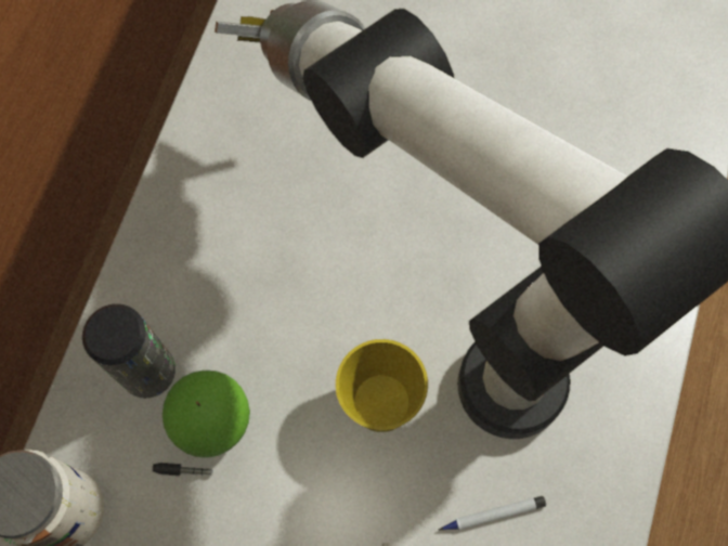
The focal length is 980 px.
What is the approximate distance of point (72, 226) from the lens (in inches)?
61.06

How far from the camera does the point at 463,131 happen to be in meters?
0.601

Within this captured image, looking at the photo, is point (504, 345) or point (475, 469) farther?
point (475, 469)

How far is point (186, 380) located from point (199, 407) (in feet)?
0.103

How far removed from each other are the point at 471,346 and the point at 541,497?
0.147 meters

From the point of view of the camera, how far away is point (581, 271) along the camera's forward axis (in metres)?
0.497

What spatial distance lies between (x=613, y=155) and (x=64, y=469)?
0.604 meters

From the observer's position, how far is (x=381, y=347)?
0.865 m

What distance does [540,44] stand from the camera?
41.01 inches

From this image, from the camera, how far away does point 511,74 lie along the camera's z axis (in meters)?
1.030

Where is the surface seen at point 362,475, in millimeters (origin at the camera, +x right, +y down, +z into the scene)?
(-2, 184, 894)

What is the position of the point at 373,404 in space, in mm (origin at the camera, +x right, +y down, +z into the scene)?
(8, 122, 912)

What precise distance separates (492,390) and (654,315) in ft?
1.269

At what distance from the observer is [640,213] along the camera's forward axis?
1.603 feet

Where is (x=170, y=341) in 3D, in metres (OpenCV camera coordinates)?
(-0.185, 0.066, 0.939)

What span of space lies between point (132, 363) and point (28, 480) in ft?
0.399

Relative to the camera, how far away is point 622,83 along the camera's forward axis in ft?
3.361

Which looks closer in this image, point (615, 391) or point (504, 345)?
point (504, 345)

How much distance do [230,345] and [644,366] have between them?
39.0 centimetres

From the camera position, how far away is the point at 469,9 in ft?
3.471
